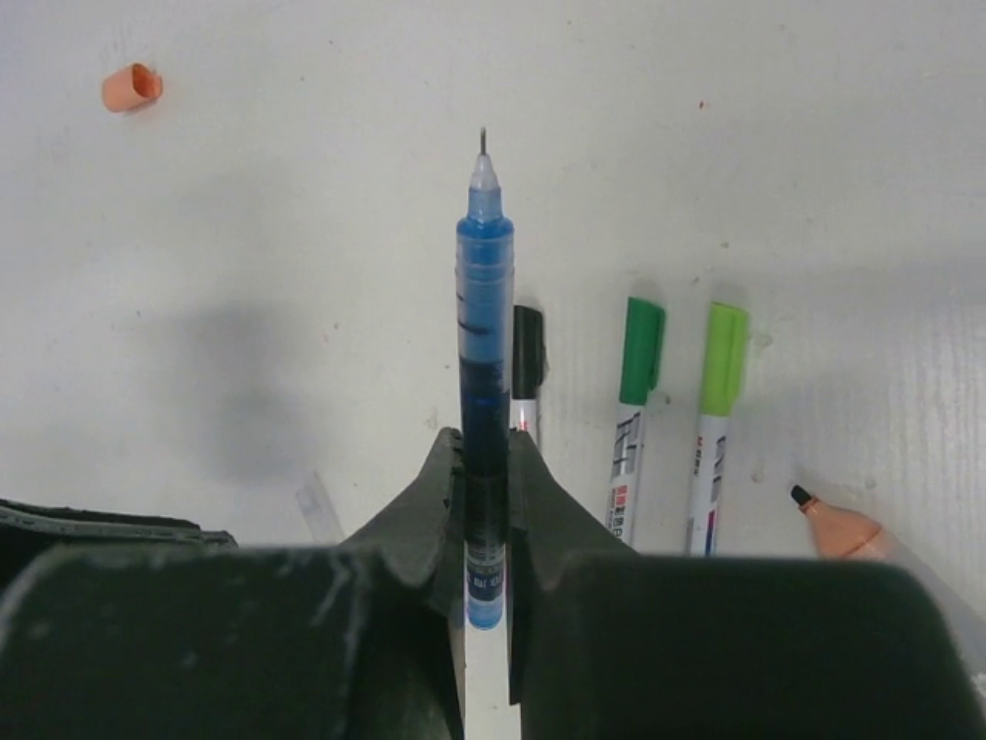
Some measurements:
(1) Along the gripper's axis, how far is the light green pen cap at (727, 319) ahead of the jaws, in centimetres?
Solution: 7.2 centimetres.
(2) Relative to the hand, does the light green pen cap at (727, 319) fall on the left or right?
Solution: Right.
